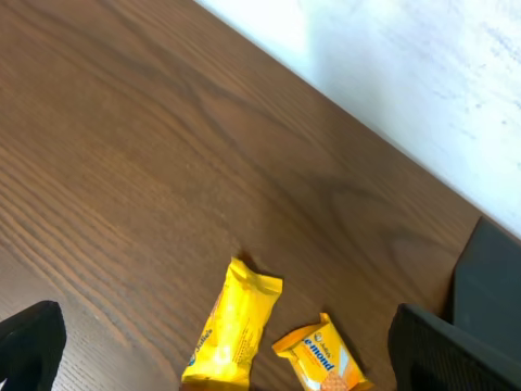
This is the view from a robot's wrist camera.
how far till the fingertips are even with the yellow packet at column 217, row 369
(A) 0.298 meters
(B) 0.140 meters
(B) 0.140 meters
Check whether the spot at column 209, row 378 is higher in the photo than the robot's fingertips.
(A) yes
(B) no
(B) no
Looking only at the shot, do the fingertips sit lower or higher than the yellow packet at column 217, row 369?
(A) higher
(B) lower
(A) higher
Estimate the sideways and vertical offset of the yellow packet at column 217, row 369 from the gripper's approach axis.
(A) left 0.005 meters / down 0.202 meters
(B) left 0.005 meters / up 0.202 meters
(A) left 0.005 meters / down 0.202 meters
